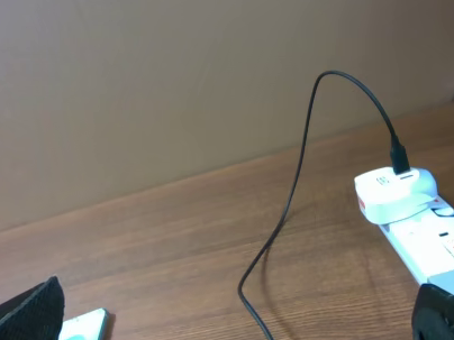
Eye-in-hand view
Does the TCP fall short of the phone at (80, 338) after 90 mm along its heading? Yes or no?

Yes

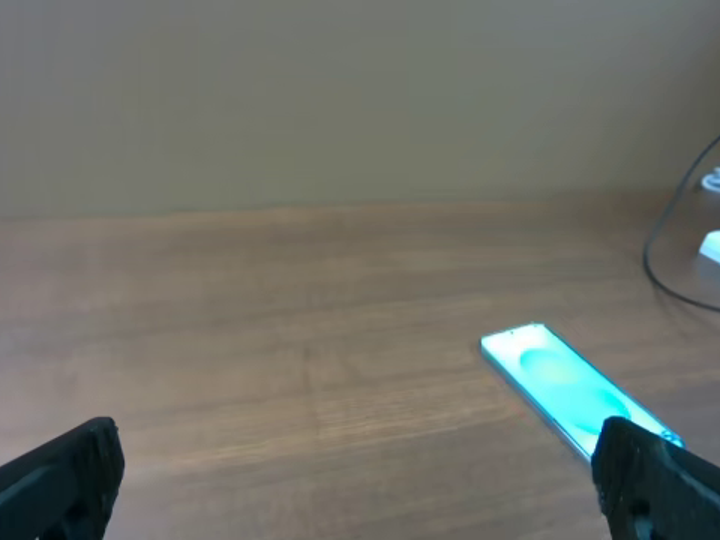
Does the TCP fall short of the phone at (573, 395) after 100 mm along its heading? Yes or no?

Yes

